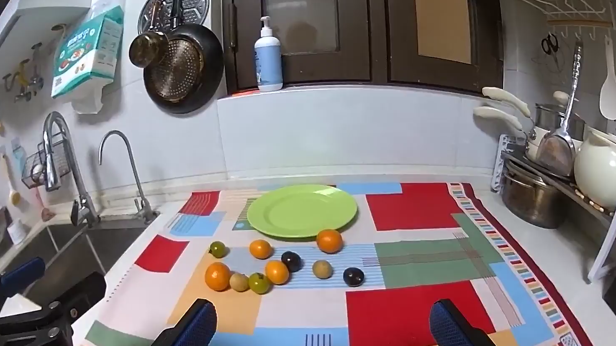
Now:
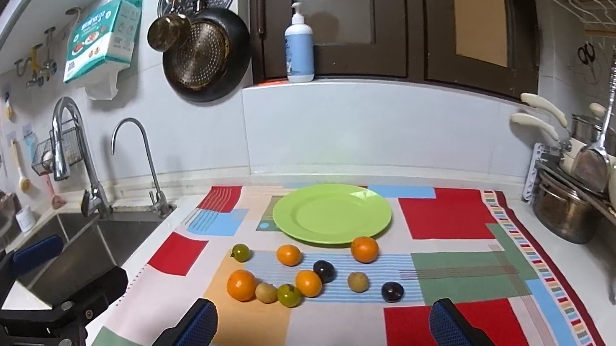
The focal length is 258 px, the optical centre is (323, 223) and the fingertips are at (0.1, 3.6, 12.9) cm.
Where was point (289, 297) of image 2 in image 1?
[258, 285]
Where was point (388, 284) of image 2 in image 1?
[349, 270]
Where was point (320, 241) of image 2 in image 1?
[289, 235]
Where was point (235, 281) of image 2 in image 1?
[211, 272]
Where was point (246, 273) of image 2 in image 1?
[221, 265]
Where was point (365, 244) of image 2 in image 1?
[329, 235]
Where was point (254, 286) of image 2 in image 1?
[228, 276]
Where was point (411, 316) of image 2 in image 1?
[372, 298]
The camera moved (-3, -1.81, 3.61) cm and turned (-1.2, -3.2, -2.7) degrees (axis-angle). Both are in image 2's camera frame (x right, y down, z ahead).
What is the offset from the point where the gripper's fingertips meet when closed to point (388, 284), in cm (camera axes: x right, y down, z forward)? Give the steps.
Match in image 1: (349, 270)
Lens distortion: too large to triangulate
Depth by eye ≈ 30.6 cm
Right of the camera ≈ 8.0 cm
Down from the camera ≈ 7.6 cm
From the fingertips = (right, down, depth) - fingertips = (8.0, 7.6, 30.6) - (0.1, 3.6, 12.9) = (7.9, 4.0, 17.7) cm
Would closing now pinch that exact spot? no
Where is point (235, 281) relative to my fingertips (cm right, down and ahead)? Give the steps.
Match in image 1: (211, 272)
Lens distortion: small
With the camera's turn undone = (211, 272) rotated by (1.2, 3.2, 2.7) degrees = (226, 261)
Shift in y = 261 - 281 = -20 px
Pixels from centre = 261 - 223 = 38 px
Depth = (focal length * move down - pixels from centre * move ahead) / shift = (258 * (-1.81) - 38 * 3.61) / (-20) = (-466.98 - 137.18) / (-20) = -604.16 / (-20) = 30.2 cm
Right of the camera ≈ -10.9 cm
Down from the camera ≈ 7.2 cm
From the fingertips = (right, down, depth) - fingertips = (-10.9, 7.2, 30.2) - (0.1, 3.6, 12.9) = (-11.0, 3.6, 17.3) cm
Would closing now pinch that exact spot? no
